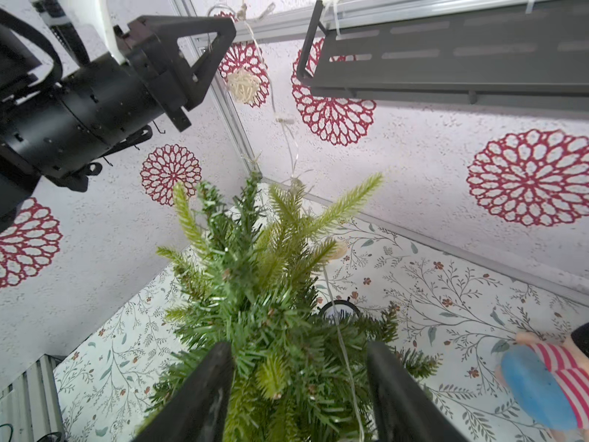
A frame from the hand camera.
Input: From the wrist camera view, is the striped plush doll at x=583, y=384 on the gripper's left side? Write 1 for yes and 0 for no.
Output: 0
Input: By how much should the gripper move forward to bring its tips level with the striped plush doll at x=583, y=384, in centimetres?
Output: 11.6 cm
